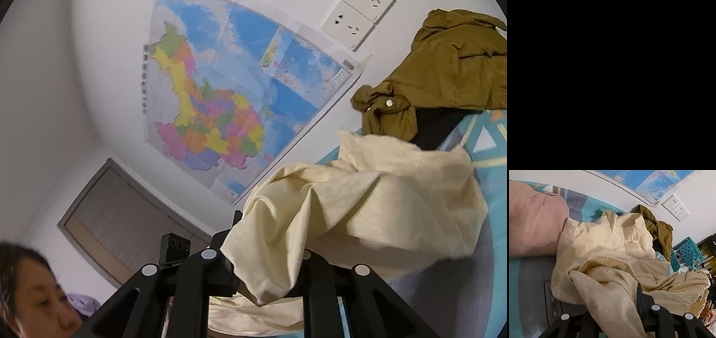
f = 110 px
### Between pixel <542, 208> and the blue basket at <690, 253>, which is at greater depth?
1. pixel <542, 208>
2. the blue basket at <690, 253>
2. the blue basket at <690, 253>

### quick q: pixel <575, 306> farther from cam than pixel <554, 190>?
1. Yes
2. No
2. No

### Depth of pixel <564, 229> from the viewer?
1. 48.9 cm
2. 98.7 cm
3. 24.2 cm
4. 199.3 cm
3. 24.2 cm

### Tell which is farther away: pixel <677, 238> or pixel <546, 198>.
1. pixel <677, 238>
2. pixel <546, 198>
1. pixel <677, 238>

